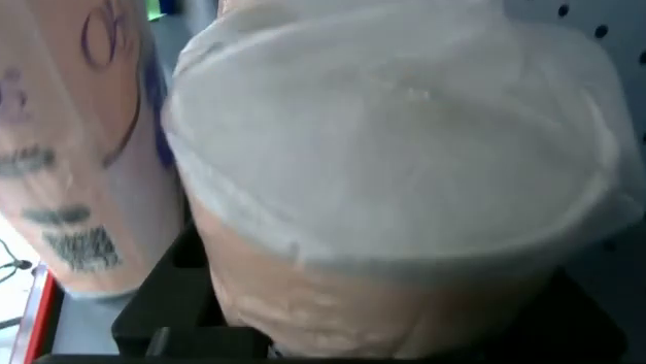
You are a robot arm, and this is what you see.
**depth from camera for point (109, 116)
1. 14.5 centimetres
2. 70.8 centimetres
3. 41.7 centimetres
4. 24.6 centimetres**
1. 14.5 centimetres

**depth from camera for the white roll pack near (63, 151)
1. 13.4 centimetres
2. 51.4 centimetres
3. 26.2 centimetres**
1. 13.4 centimetres

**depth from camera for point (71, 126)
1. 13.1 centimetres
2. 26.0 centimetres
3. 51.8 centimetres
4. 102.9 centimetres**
1. 13.1 centimetres

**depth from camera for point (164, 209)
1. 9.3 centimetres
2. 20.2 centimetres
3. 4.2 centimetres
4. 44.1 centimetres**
2. 20.2 centimetres

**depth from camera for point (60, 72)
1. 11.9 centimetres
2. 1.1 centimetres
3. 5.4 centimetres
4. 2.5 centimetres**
1. 11.9 centimetres

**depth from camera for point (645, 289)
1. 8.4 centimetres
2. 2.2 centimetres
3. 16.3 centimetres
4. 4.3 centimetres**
3. 16.3 centimetres

